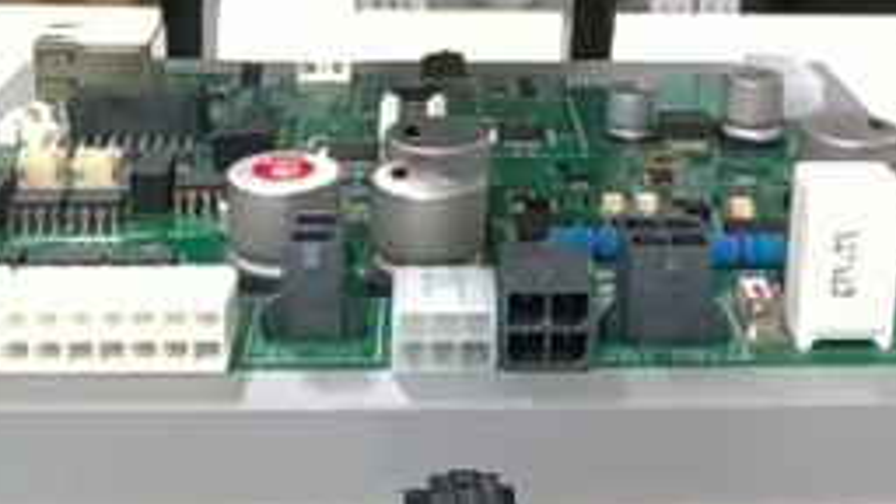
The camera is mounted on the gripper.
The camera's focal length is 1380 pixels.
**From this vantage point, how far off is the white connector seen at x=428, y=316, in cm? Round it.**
19

